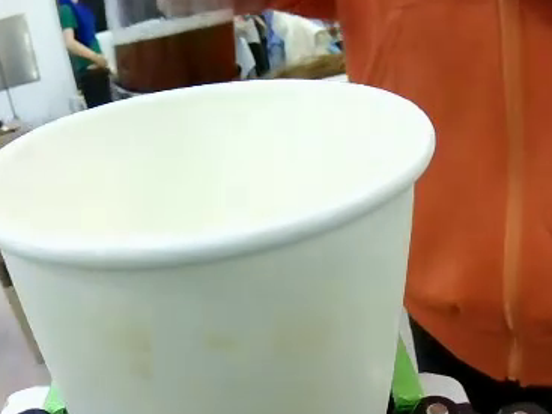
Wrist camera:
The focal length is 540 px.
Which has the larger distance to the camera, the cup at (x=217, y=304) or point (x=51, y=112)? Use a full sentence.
In this photo, of the cup at (x=217, y=304) and point (x=51, y=112), the more distant one is point (x=51, y=112).
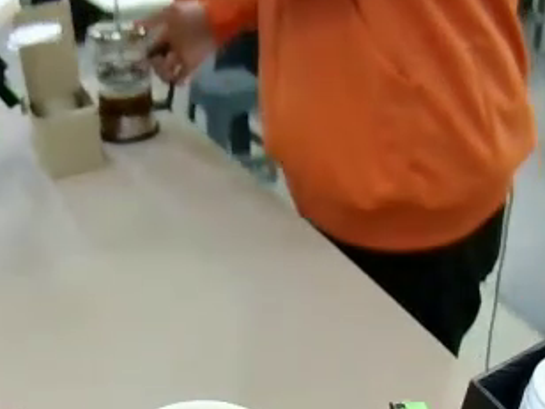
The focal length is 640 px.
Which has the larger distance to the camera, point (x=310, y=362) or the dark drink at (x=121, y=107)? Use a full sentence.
In this photo, of point (x=310, y=362) and the dark drink at (x=121, y=107), the more distant one is the dark drink at (x=121, y=107).
